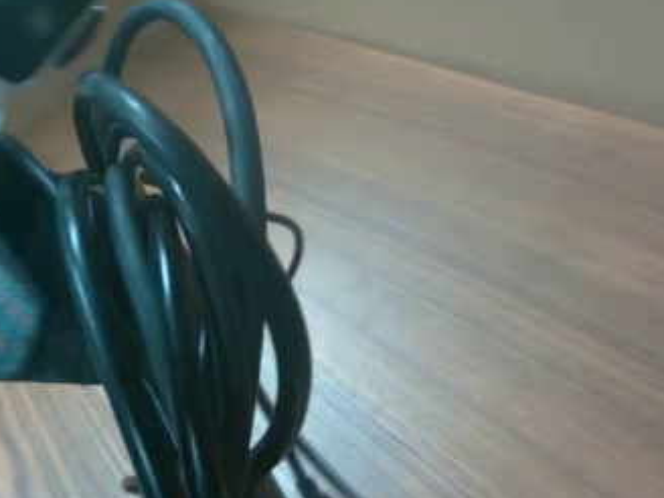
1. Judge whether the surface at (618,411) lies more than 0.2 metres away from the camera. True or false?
true
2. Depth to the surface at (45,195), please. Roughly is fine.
The depth is 0.19 metres.
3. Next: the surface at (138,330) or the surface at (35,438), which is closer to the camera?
the surface at (138,330)
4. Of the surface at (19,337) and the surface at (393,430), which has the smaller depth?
The surface at (19,337) is the nearer one.
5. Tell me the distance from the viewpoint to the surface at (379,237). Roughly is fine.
The camera is 0.64 metres from the surface at (379,237).
